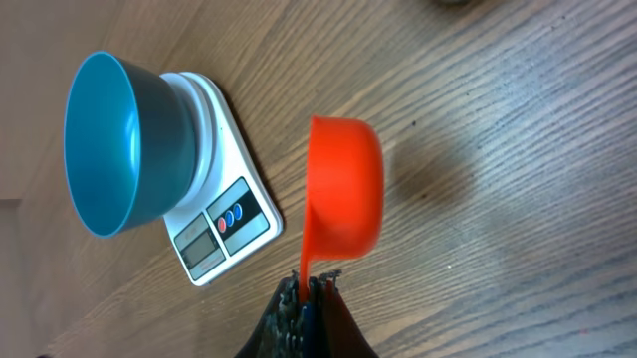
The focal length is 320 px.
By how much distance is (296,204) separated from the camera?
29.0 cm

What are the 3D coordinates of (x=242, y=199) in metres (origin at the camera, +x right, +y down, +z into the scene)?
(-0.068, 0.021, 0.301)

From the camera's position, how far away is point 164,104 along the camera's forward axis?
0.892ft

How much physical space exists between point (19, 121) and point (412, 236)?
754mm

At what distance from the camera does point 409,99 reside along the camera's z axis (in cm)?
22.8

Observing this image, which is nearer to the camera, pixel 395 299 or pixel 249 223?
pixel 395 299

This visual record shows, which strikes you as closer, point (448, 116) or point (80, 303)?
point (448, 116)

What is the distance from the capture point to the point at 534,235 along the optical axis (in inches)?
7.31

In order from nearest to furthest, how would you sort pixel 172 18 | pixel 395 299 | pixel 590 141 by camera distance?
pixel 590 141 < pixel 395 299 < pixel 172 18

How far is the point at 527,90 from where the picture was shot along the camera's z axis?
0.187 metres

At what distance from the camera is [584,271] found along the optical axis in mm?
173

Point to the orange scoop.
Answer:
[342, 184]

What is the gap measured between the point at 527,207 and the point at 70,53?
2.190 feet

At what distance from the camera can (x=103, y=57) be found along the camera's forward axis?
282 mm

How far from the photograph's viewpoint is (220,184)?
0.315m

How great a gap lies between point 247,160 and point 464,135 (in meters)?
0.185

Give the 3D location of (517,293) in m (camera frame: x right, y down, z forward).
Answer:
(0.120, 0.070, 0.191)

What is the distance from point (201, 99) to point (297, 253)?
0.172 m
